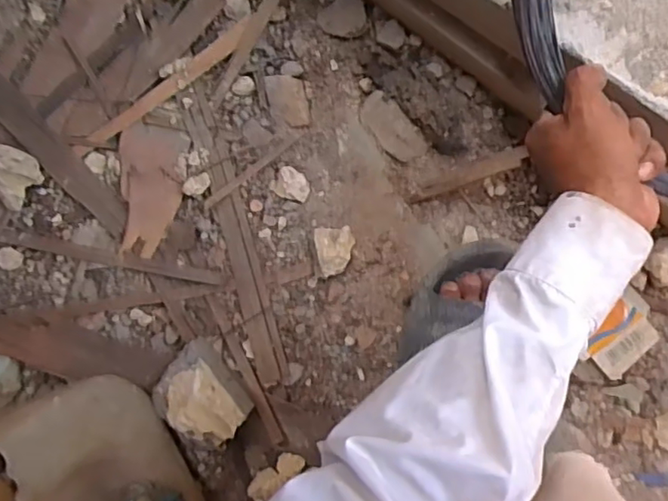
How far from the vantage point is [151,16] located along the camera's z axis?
58.1cm

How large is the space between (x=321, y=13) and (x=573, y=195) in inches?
12.26

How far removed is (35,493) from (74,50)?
1.322 ft

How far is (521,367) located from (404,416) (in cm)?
7.3

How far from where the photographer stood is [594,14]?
0.426 meters

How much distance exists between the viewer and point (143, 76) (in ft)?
1.952

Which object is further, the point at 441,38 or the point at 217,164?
the point at 217,164

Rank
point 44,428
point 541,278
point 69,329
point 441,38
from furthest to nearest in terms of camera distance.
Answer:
point 69,329 → point 441,38 → point 44,428 → point 541,278

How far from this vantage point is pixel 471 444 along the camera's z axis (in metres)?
0.317

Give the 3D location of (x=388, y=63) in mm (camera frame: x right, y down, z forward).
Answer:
(52, -178, 567)

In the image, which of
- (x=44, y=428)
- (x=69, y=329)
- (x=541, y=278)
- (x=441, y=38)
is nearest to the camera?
(x=541, y=278)

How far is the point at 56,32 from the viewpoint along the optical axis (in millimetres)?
586

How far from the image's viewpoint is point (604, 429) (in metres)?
0.597

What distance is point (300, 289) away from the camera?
59.6cm

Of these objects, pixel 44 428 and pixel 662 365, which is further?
pixel 662 365

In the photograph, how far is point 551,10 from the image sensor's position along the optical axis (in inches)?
16.41

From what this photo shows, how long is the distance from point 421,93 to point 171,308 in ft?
1.061

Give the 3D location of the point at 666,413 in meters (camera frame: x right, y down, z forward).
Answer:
(0.324, 0.159, 0.582)

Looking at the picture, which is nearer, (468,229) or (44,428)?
(44,428)

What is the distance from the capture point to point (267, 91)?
587mm

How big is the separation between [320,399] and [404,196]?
219mm

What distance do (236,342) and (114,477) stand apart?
16.3 centimetres

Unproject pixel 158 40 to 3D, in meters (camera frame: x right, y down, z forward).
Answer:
(-0.173, -0.207, 0.588)
